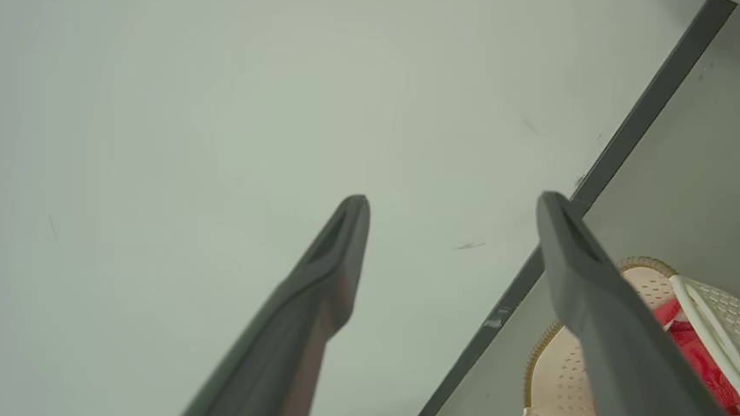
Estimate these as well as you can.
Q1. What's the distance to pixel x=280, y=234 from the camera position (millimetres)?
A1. From where the picture was taken, pixel x=280, y=234 is about 724 millimetres away.

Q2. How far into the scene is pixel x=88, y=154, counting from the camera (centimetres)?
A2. The camera is separated from pixel x=88, y=154 by 61.3 centimetres.

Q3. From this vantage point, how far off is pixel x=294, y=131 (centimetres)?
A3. The distance from the camera to pixel x=294, y=131 is 60.0 centimetres.

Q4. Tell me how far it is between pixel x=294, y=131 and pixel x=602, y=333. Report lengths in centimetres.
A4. Pixel x=602, y=333 lies at a distance from pixel x=294, y=131 of about 56.4 centimetres.

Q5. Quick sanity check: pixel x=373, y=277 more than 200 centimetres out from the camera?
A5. no

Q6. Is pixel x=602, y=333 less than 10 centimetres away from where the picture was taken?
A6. yes

